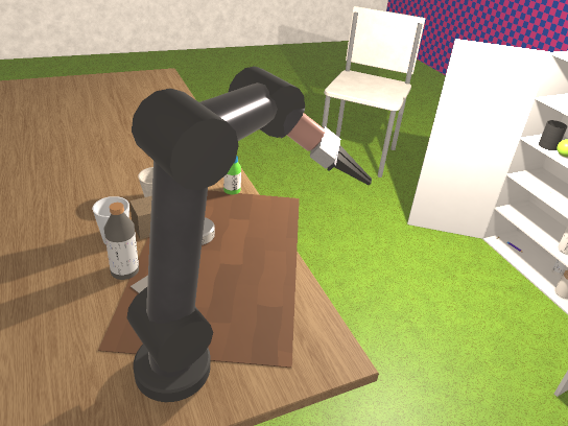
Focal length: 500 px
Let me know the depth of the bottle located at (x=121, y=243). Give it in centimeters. ~111.9 centimeters
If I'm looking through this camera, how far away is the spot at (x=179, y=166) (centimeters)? ~67.2 centimeters
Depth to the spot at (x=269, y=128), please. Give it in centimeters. ~97.7 centimeters
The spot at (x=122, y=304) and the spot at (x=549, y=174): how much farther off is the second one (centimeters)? ~122.9 centimeters
